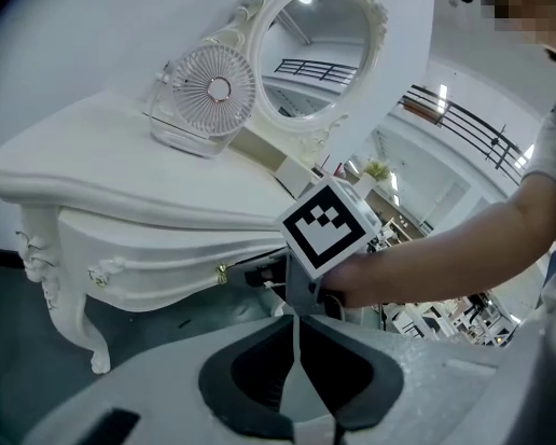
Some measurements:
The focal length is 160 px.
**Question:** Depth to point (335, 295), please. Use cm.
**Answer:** 15 cm

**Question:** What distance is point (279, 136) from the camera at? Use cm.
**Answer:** 61 cm

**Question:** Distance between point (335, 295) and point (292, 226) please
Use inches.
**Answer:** 3 in

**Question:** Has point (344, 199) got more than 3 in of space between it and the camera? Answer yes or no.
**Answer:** yes

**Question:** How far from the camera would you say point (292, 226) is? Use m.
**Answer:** 0.14 m

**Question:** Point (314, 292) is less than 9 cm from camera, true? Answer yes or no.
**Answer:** no

